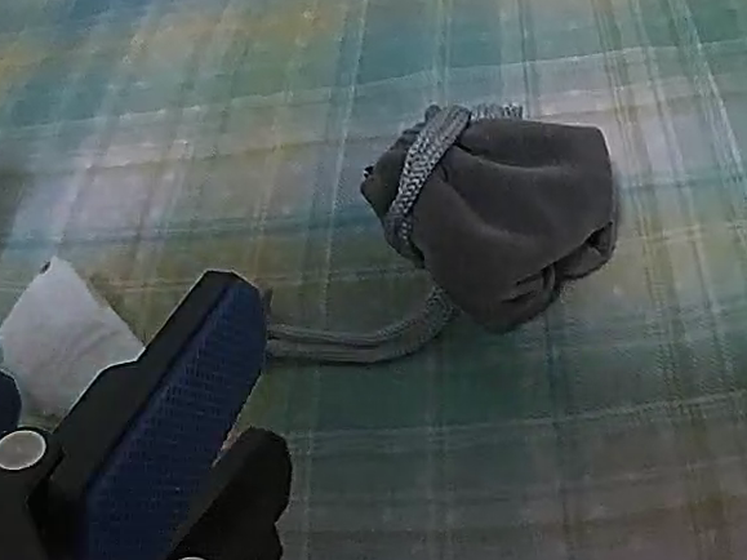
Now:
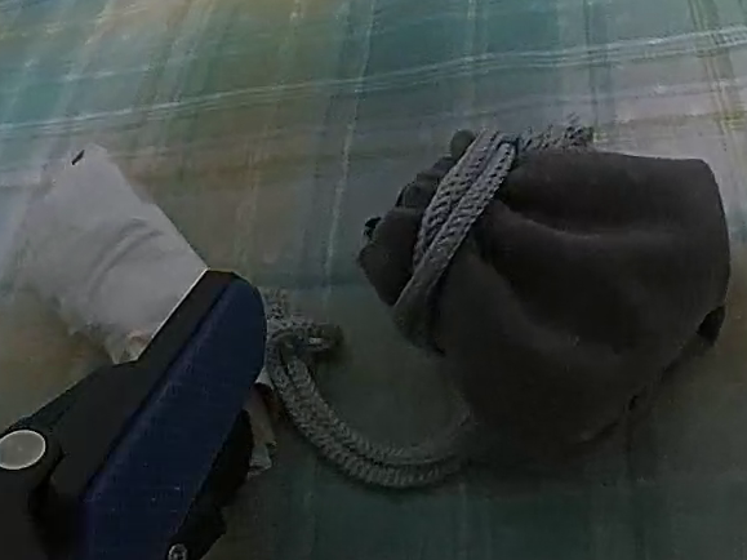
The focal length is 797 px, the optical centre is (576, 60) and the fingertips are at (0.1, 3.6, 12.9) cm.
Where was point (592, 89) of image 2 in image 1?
[525, 93]
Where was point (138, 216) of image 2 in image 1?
[178, 188]
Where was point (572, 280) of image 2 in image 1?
[505, 195]
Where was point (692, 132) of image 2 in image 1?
[595, 120]
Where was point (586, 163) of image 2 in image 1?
[516, 126]
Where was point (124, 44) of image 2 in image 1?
[156, 62]
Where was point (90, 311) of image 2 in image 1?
[139, 259]
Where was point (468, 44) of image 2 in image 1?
[434, 62]
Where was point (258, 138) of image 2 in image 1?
[274, 130]
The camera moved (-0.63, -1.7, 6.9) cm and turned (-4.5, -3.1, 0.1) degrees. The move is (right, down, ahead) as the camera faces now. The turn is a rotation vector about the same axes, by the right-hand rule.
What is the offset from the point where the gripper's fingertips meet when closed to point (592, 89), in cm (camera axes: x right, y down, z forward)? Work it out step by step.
Same point in image 1: (525, 93)
Lens distortion: small
With the camera's turn undone = (525, 93) rotated by (4.5, 3.1, -0.1) degrees = (568, 30)
Disparity in y = 30 - 89 = -59 px
Pixels from centre = 30 - 60 = -30 px
Depth = (focal length × move down - pixels from centre × move ahead) / disparity = (797 × (-1.7) - (-30) × 6.9) / (-59) = (-1354.9 - (-207)) / (-59) = -1147.9 / (-59) = 19.5 cm
Right of the camera = (x - centre x) × depth / focal length = (592 - 576) × 19.5 / 797 = 0.4 cm
Down from the camera = (y - centre y) × depth / focal length = (89 - 60) × 19.5 / 797 = 0.7 cm
From the fingertips = (right, down, depth) - fingertips = (0.4, 0.7, 19.5) - (0.1, 3.6, 12.9) = (0.3, -2.9, 6.6) cm
Between the fingers? no
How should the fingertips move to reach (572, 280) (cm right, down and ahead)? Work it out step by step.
Same point in image 1: (505, 195)
Lens distortion: small
With the camera's turn undone = (505, 195) rotated by (4.5, 3.1, -0.1) degrees = (549, 131)
Disparity in y = 131 - 280 = -149 px
Pixels from centre = 131 - 60 = 71 px
Depth = (focal length × move down - pixels from centre × move ahead) / disparity = (797 × (-1.7) - 71 × 6.9) / (-149) = (-1354.9 - 489.9) / (-149) = -1844.8 / (-149) = 12.4 cm
Right of the camera = (x - centre x) × depth / focal length = (572 - 576) × 12.4 / 797 = -0.1 cm
Down from the camera = (y - centre y) × depth / focal length = (280 - 60) × 12.4 / 797 = 3.4 cm
From the fingertips = (right, down, depth) - fingertips = (-0.1, 3.4, 12.4) - (0.1, 3.6, 12.9) = (-0.2, -0.2, -0.5) cm
Between the fingers? yes
